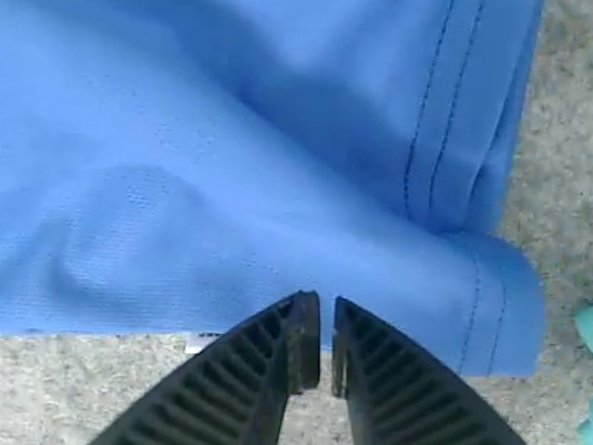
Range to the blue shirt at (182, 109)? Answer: It's about 0.159 m away.
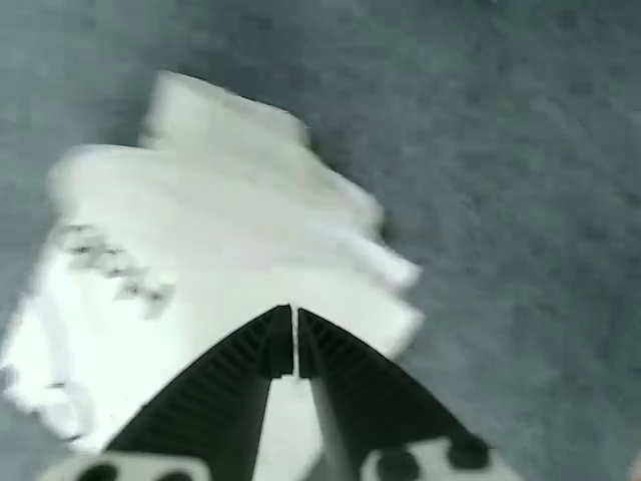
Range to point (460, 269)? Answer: It's about 0.203 m away.
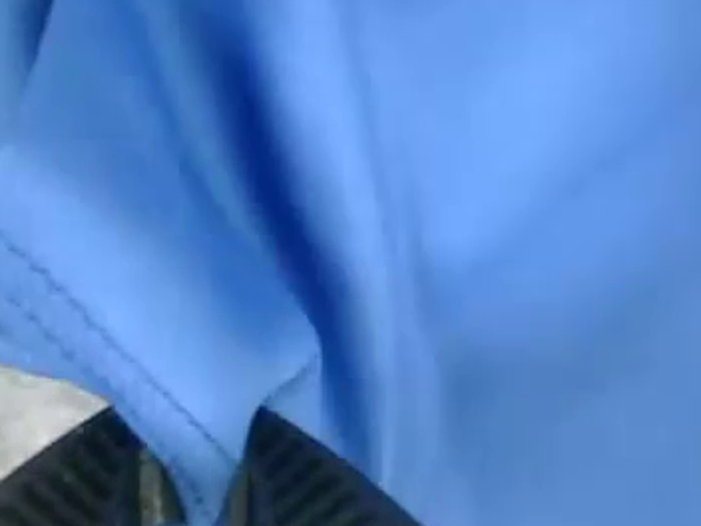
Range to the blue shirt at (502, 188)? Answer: It's about 0.150 m away.
